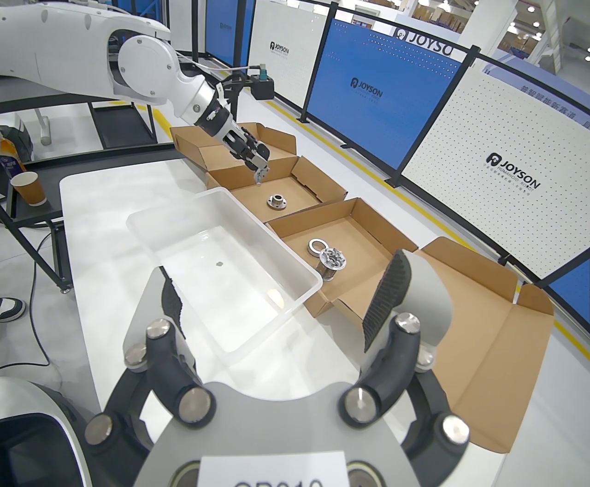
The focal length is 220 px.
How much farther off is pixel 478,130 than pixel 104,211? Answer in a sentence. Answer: It's 3.4 ft deeper.
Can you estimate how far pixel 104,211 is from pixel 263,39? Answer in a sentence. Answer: My estimate is 11.2 ft.
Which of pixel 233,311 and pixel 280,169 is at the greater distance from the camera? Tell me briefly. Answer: Farther: pixel 280,169
